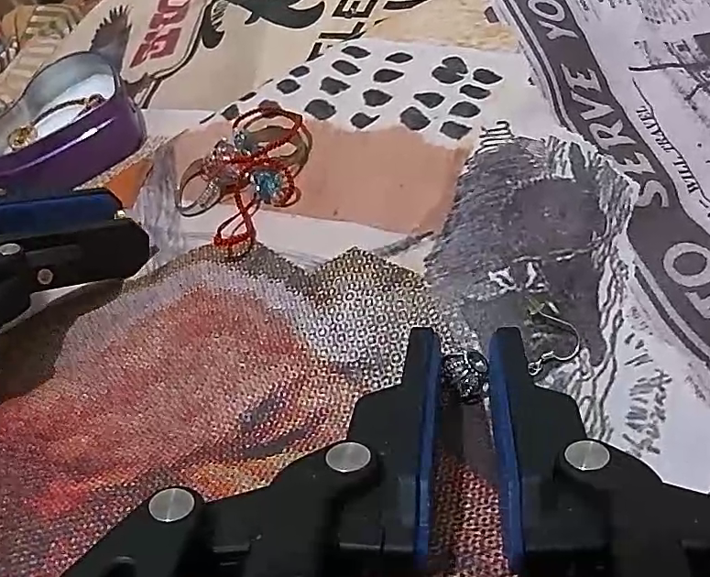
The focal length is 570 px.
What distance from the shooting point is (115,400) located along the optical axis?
0.132 metres

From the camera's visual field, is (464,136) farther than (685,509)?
Yes

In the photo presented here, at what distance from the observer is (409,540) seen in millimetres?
73

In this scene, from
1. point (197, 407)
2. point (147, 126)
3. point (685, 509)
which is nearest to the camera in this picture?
point (685, 509)

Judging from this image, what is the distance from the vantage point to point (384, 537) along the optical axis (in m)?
0.074

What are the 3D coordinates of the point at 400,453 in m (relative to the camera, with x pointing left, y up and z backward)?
(-0.006, -0.026, -0.086)

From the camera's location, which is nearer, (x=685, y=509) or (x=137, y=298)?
(x=685, y=509)

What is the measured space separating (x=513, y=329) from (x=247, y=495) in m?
0.065

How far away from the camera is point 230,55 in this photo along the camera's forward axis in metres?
0.303

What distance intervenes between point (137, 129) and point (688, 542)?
30.1cm

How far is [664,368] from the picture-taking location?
0.355ft

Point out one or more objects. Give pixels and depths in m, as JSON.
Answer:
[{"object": "small silver earring", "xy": [465, 377], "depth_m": 0.121}]

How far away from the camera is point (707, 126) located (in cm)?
16.7

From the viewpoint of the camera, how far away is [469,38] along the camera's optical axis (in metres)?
0.195

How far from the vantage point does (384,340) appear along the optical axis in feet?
0.436

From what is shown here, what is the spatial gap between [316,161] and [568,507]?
0.439 feet

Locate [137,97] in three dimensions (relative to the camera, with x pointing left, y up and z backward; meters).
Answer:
(0.141, 0.114, -0.326)

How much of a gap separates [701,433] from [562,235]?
0.068 metres
